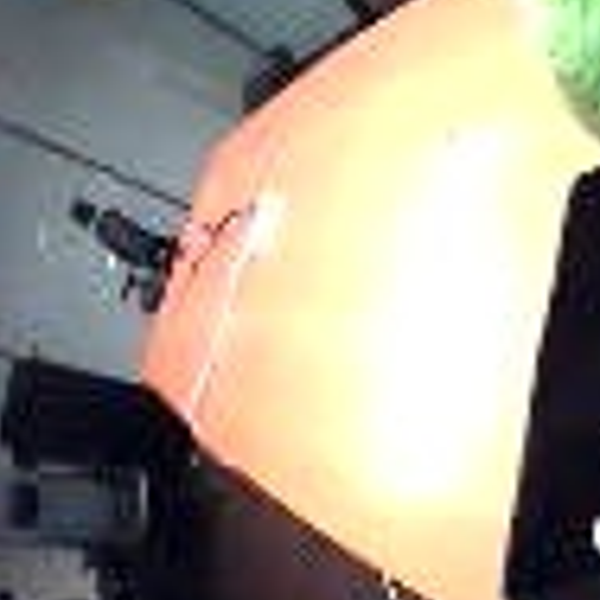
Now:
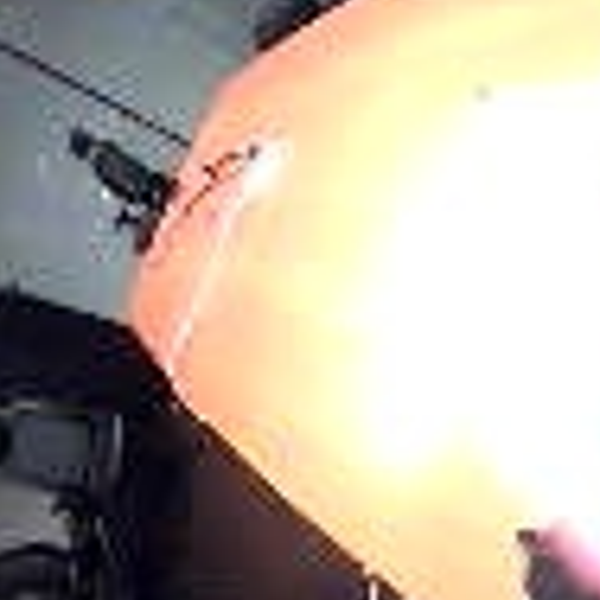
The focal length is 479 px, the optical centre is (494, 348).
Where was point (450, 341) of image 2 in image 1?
[443, 360]
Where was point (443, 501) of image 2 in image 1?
[449, 503]
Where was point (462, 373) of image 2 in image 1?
[456, 387]
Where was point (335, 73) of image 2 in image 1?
[321, 128]
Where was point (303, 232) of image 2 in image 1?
[305, 278]
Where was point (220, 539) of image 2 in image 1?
[251, 584]
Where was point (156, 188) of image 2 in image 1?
[160, 248]
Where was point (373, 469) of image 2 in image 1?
[385, 483]
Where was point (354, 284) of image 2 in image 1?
[355, 320]
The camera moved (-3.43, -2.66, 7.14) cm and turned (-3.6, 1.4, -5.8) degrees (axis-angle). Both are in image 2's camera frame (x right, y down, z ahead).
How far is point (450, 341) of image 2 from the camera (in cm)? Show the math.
Same point in image 1: (443, 360)
Lens distortion: small
Without the rotation = (443, 360) rotated by (3.6, -1.4, 5.8) degrees = (432, 324)
Parallax in x = 432 - 450 = -18 px
Pixels from centre = 432 - 494 = -62 px
Depth = (focal length × move right - pixels from centre × move ahead) / parallax = (479 × (-3.43) - (-62) × 7.14) / (-18) = (-1642.97 - (-442.68)) / (-18) = -1200.29 / (-18) = 66.7 cm
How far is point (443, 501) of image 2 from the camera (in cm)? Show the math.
Same point in image 1: (449, 503)
Lens distortion: small
Without the rotation = (449, 503) rotated by (3.6, -1.4, 5.8) degrees = (424, 465)
Parallax in y = 465 - 501 = -36 px
Pixels from centre = 465 - 348 = 117 px
Depth = (focal length × move down - pixels from centre × move ahead) / parallax = (479 × (-2.66) - 117 × 7.14) / (-36) = (-1274.14 - 835.38) / (-36) = -2109.52 / (-36) = 58.6 cm
